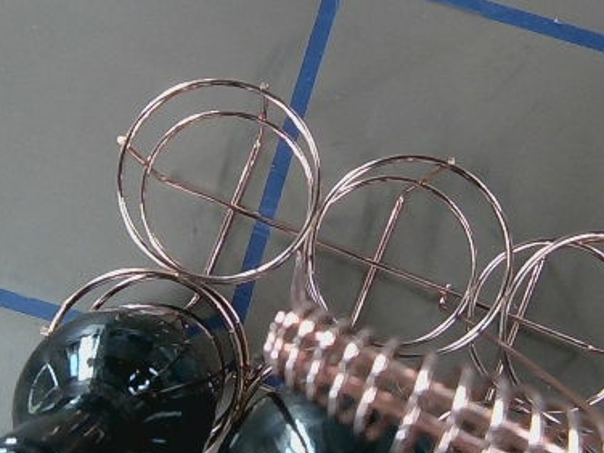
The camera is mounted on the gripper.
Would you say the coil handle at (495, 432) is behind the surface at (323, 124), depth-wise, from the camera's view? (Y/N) N
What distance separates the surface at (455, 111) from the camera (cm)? Looks like 43.5 cm.
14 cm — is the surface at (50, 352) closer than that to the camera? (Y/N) N
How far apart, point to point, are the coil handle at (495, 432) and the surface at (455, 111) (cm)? They're about 34.0 cm apart.
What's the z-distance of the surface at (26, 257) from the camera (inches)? The camera is 16.8 in from the surface at (26, 257).
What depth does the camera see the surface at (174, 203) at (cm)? About 42.9 cm from the camera.
